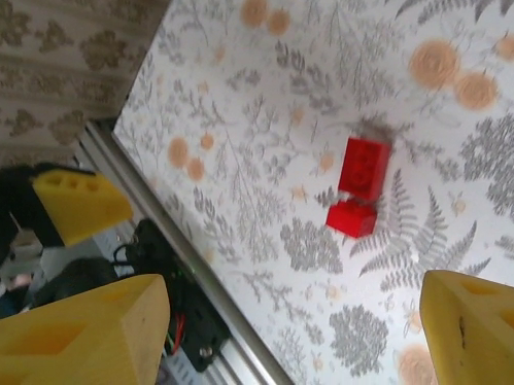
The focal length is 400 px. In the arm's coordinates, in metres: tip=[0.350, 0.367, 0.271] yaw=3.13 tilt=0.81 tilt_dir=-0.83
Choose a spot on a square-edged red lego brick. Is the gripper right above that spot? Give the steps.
Square-edged red lego brick: at (367, 158)
Where the gripper would land: (490, 214)
Gap right in the picture ≈ -0.089 m
Gap up in the picture ≈ 0.046 m
Picture right, in the arm's axes = (cos(yaw), sin(yaw)) = (cos(3.13), sin(3.13)) = (-1.000, 0.012)
Picture up, in the arm's axes = (-sin(yaw), cos(yaw)) = (-0.012, -1.000)
Move = gap right × picture right + gap up × picture up = -0.089 × (-1.000, 0.012) + 0.046 × (-0.012, -1.000) = (0.088, -0.047) m
New position = tip + move = (0.350, 0.367) + (0.088, -0.047) = (0.438, 0.320) m
Distance to move = √(0.088² + (-0.047)²) = 0.100 m
Lined up (within 0.02 m)? 0.100 ≥ 0.02, so no
